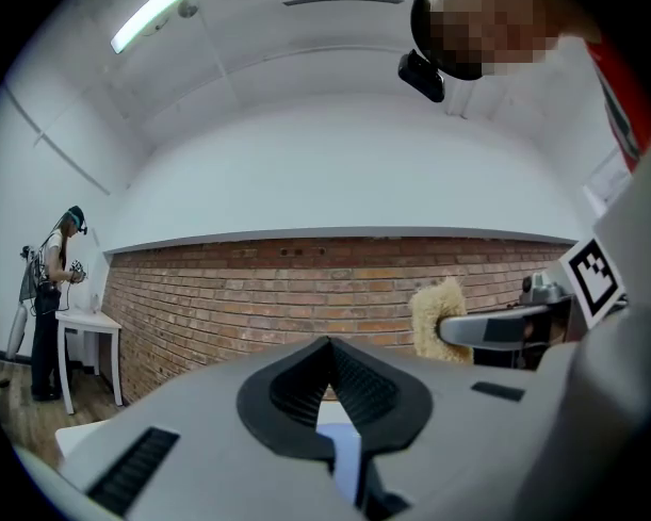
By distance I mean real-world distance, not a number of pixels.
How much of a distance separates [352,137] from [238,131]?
1012mm

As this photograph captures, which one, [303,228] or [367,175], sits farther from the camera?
[367,175]

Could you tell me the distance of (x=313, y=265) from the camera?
2.510ft

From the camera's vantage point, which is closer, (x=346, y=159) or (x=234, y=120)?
(x=346, y=159)

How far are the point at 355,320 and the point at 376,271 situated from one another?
243 mm

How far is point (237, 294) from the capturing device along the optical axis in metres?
0.75

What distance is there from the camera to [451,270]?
689 millimetres

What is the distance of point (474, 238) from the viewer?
70.9 centimetres

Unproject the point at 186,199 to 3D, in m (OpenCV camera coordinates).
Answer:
(-0.936, -0.408, 0.852)

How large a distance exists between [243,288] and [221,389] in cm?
81.2

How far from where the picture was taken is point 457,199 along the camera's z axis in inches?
26.66

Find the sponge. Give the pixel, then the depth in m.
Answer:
(437, 315), 0.129 m

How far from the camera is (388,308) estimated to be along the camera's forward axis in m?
0.67

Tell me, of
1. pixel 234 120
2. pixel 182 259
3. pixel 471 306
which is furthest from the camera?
pixel 234 120

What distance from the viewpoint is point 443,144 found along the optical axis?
2.787 feet

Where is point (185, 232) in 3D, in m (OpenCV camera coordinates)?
(-0.805, -0.158, 0.753)

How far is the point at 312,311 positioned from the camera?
0.69 m

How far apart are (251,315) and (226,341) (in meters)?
0.20
